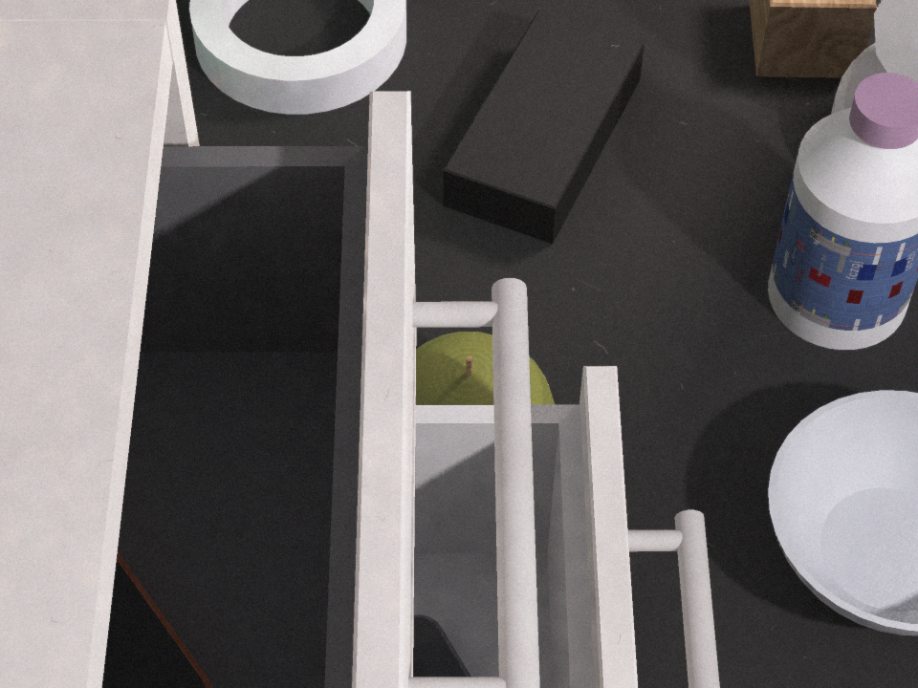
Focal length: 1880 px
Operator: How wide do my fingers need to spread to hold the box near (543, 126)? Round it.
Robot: 0.06 m
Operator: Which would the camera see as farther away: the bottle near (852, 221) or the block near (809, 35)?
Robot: the block
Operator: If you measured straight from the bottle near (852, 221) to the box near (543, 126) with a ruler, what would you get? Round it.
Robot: 0.17 m
